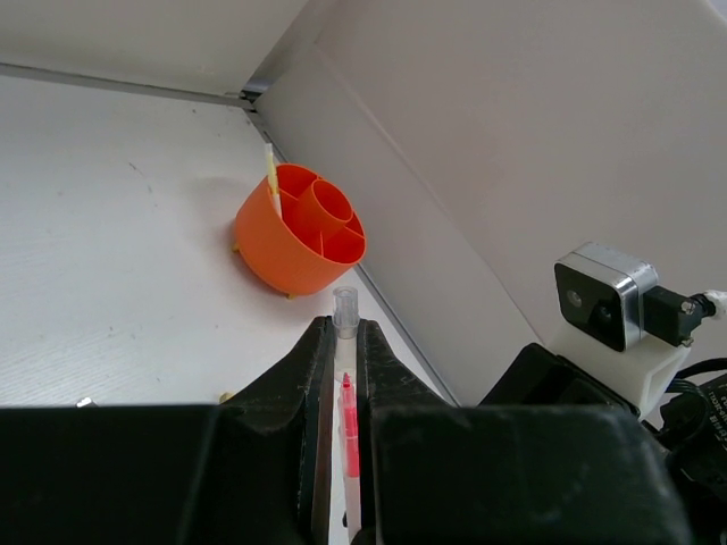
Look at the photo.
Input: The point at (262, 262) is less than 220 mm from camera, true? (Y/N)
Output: N
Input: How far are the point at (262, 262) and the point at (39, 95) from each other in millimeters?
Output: 283 mm
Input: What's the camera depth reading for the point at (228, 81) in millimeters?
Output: 707 mm
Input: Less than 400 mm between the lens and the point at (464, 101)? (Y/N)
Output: N
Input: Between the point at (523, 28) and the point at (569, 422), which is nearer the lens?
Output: the point at (569, 422)
